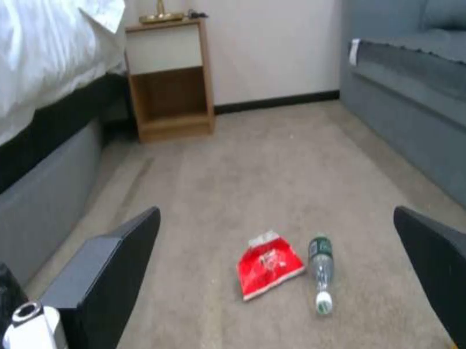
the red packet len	144 millimetres
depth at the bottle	651 millimetres
